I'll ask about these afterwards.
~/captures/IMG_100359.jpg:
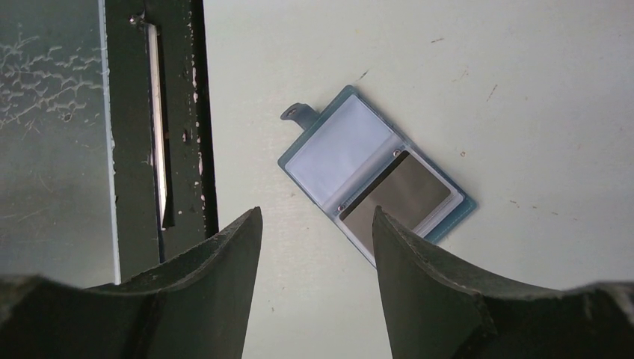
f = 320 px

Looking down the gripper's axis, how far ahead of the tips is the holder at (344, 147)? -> 13.1 cm along the approach axis.
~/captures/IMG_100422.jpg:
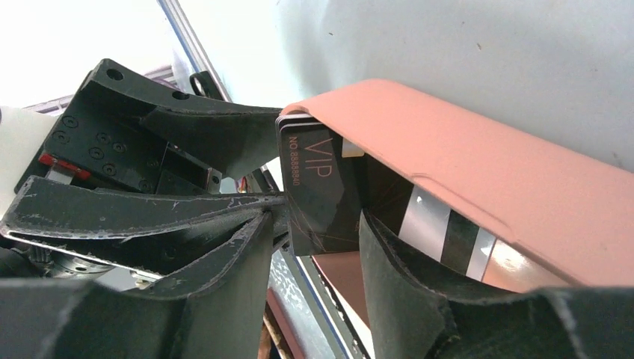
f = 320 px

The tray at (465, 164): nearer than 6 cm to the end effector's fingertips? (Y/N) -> N.
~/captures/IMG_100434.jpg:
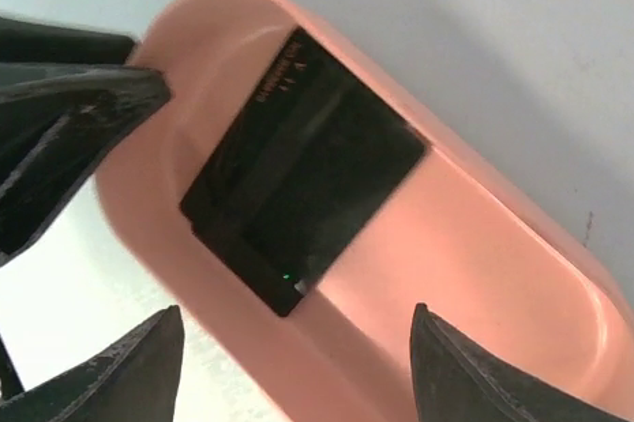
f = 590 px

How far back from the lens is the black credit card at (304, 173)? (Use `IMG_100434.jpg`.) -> That's 21.7 cm.
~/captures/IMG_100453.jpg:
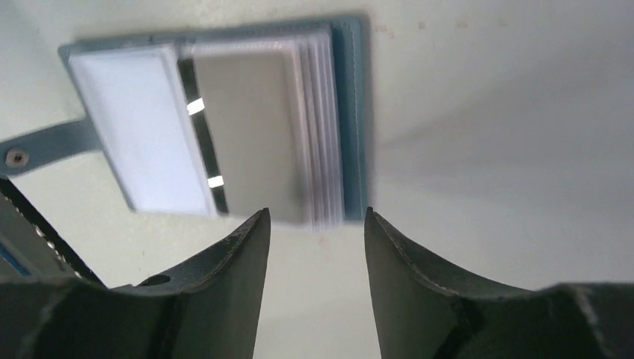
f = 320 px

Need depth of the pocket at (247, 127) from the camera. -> That's 15.2 cm.
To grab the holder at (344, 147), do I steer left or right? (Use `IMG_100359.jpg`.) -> My answer: right.
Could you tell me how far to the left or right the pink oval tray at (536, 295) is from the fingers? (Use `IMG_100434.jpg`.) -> For the pink oval tray at (536, 295): 8.0 cm right.
